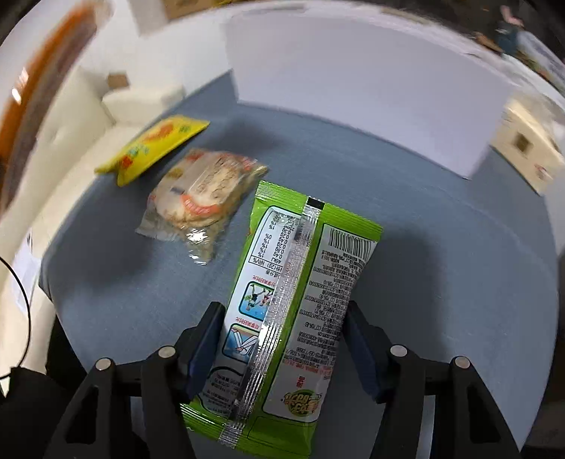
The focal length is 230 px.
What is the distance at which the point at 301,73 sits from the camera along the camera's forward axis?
19.1 centimetres

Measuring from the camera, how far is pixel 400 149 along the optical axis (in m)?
0.204

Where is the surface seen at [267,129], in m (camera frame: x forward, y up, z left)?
(0.231, 0.107, 0.015)

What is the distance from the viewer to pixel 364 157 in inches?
7.87

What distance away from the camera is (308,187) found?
0.186 metres

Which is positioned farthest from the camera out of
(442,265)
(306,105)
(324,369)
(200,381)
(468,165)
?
(306,105)

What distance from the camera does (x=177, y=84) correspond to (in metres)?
0.641

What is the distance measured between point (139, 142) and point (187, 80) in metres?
0.582

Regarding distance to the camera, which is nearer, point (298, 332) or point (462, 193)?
point (298, 332)

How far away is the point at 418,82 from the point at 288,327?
0.203m

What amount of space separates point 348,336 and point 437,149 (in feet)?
0.635

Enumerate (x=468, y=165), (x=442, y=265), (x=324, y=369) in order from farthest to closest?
(x=468, y=165) → (x=442, y=265) → (x=324, y=369)

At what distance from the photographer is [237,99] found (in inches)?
10.42

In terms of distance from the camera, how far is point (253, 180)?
7.37 inches

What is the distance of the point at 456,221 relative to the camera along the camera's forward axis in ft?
0.522

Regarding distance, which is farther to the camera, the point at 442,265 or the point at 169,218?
the point at 169,218

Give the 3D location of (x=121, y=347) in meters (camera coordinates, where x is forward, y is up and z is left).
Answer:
(0.129, -0.089, 0.126)

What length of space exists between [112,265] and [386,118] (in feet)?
0.945

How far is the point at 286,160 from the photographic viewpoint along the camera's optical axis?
0.669 feet

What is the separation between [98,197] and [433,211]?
13.97 inches

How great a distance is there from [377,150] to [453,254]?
12.0cm

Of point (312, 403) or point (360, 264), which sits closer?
point (312, 403)

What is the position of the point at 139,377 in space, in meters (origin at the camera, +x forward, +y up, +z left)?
(0.056, -0.050, 0.050)
